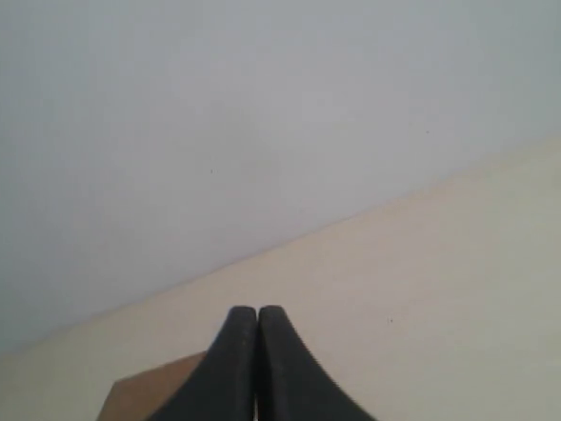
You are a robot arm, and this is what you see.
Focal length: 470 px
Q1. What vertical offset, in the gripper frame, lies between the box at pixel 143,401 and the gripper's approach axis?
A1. Move 22.2 cm down.

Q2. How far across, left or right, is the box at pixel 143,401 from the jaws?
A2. That's 9.2 cm to the left.

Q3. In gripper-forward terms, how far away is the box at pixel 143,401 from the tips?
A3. About 22.1 cm, forward only.

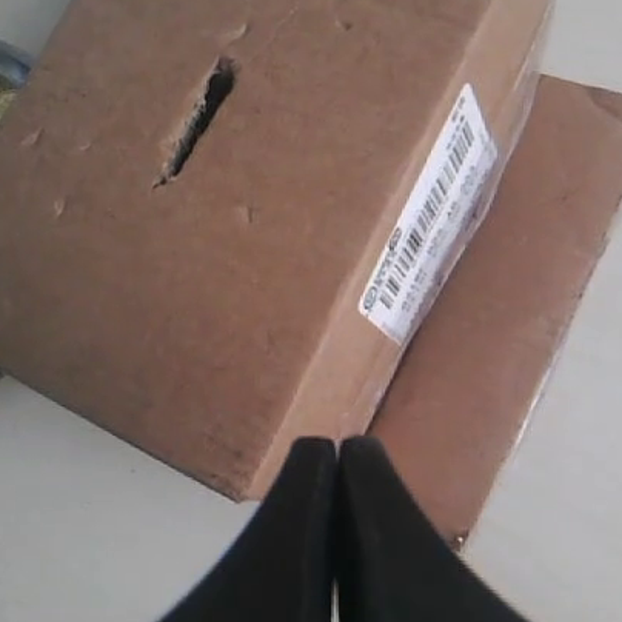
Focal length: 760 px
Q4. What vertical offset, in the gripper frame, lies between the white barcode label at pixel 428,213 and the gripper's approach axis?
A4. Move 0.9 cm up.

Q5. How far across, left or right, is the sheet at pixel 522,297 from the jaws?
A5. That's 8.0 cm to the right.

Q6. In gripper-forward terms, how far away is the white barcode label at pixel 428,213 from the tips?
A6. About 13.2 cm, forward only.

